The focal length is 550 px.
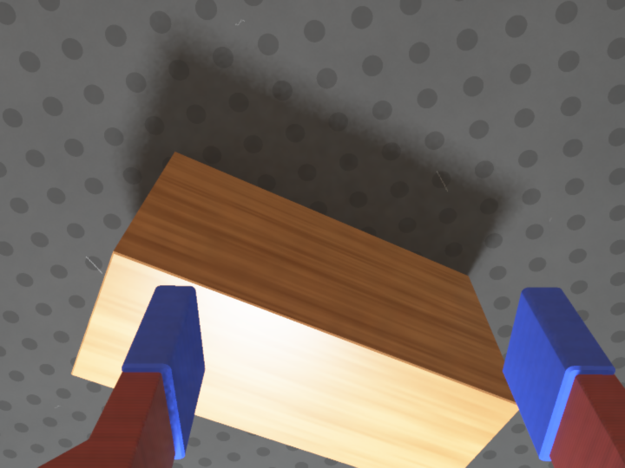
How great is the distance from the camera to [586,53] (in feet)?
0.685

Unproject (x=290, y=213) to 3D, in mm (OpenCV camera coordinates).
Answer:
(-9, -9, 230)

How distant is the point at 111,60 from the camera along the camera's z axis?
0.212m

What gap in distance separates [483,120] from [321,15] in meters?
0.077

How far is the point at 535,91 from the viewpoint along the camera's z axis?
21.6 cm

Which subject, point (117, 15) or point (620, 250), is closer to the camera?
point (117, 15)

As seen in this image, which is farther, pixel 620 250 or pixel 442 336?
pixel 620 250

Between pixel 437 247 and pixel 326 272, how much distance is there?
7.1 cm

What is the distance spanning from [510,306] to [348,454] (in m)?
0.115

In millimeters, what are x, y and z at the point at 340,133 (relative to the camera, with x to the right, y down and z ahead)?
(12, -41, 225)

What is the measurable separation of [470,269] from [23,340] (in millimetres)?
226

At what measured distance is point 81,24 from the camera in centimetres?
20.5

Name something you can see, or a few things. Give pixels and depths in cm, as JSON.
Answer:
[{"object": "block", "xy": [307, 326], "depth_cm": 17.3}]

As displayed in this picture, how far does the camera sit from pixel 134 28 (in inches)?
8.10

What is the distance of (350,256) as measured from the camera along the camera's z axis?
0.222 metres

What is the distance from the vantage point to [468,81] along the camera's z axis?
0.704 feet

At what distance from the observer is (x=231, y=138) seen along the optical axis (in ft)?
0.744

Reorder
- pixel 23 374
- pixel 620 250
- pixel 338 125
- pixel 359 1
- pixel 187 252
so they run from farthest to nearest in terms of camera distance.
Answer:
pixel 23 374
pixel 620 250
pixel 338 125
pixel 359 1
pixel 187 252
